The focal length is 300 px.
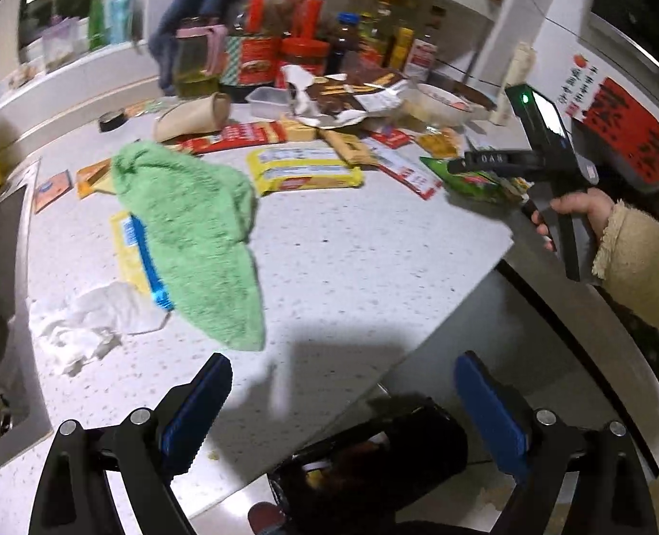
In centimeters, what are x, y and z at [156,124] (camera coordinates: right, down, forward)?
(-22.6, -18.6, 30.1)

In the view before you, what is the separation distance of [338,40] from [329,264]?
464mm

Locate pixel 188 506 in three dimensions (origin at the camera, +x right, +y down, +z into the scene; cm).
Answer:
(-8.6, 13.9, 11.5)

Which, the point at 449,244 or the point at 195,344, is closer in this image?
the point at 195,344

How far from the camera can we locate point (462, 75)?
53.4 cm

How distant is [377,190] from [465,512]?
40.29 inches

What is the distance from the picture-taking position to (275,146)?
1.128 ft

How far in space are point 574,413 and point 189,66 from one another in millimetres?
913

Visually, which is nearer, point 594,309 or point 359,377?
point 359,377

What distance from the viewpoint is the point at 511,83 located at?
569 mm

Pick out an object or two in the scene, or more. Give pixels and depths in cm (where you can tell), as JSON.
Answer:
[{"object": "green cloth", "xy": [197, 233], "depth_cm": 21.3}, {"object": "bin", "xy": [372, 468], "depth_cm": 47.6}, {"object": "crumpled tissue", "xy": [83, 320]}, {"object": "white counter", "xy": [365, 263], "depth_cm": 25.5}]

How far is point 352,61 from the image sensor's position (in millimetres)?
371

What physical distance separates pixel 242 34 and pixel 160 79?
186 millimetres

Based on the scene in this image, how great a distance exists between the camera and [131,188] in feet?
0.725

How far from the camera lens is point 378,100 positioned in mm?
362

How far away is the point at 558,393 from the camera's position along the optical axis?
1.242 feet

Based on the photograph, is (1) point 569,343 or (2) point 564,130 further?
(1) point 569,343

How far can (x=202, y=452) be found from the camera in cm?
14.0
